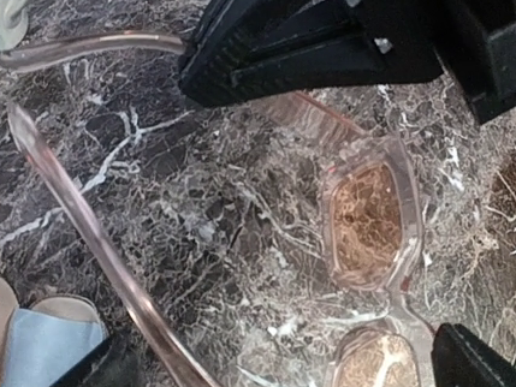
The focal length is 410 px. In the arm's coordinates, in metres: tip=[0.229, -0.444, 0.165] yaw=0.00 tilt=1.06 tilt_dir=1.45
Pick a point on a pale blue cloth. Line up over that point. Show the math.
Pale blue cloth: pixel (45, 344)
Spot straight below the gripper: (234, 376)
Gap right in the picture ~ -0.110 m
Gap up in the picture ~ 0.004 m
Picture right, in the arm's axes = (cos(yaw), sin(yaw)) = (cos(0.00), sin(0.00)) = (1.000, 0.000)
Picture up, in the arm's axes = (-sin(yaw), cos(yaw)) = (0.000, 1.000)
Move = gap right * picture right + gap up * picture up = -0.110 * (1.000, 0.000) + 0.004 * (0.000, 1.000) = (-0.110, 0.004) m
New position = tip + move = (0.229, -0.444) + (-0.110, 0.004) = (0.119, -0.440) m
Length of the move = sqrt((-0.110)**2 + 0.004**2) = 0.110 m
Lined up already (within 0.02 m)? 0.110 >= 0.02, so no
